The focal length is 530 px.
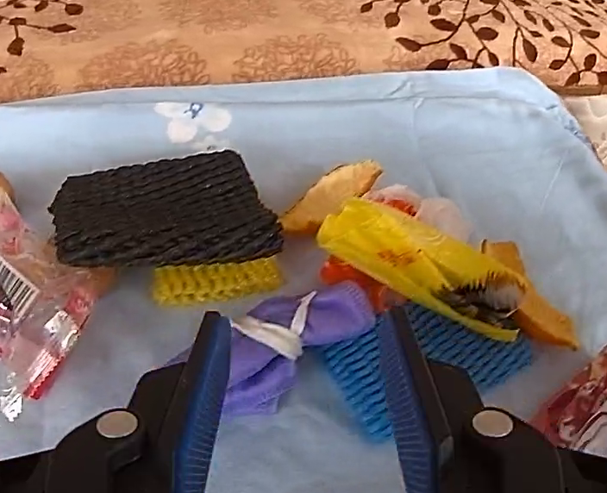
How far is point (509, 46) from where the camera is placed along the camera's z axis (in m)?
0.451

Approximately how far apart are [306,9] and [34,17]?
25.5 cm

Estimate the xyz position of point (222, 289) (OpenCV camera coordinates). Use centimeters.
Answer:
(-3.6, 1.9, 23.4)

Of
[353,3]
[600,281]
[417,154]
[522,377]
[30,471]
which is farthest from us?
[353,3]

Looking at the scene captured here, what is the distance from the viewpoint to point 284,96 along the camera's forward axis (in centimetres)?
34.5

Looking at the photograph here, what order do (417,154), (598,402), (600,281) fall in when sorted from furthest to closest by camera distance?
(417,154) > (600,281) > (598,402)

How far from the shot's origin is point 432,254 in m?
0.202

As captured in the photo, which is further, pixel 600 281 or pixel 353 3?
pixel 353 3

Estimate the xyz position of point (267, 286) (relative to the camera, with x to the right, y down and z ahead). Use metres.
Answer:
(-0.016, 0.018, 0.240)

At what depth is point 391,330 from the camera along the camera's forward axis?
113 mm

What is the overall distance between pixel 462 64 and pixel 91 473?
1.476 ft

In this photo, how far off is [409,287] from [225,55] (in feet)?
0.925

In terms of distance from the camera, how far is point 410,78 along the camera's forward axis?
14.62 inches

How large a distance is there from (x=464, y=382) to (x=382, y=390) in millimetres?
115

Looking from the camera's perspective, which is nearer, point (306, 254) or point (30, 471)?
point (30, 471)

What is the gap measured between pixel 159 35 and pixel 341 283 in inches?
11.56

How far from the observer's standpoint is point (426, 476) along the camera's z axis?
0.253ft

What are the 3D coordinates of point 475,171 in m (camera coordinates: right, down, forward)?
(0.109, -0.046, 0.323)

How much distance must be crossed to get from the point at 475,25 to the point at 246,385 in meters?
0.413

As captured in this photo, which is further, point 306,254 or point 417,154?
point 417,154

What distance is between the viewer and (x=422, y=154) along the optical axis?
0.330 metres

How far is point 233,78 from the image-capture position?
0.398 meters

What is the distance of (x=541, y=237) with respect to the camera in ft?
0.931
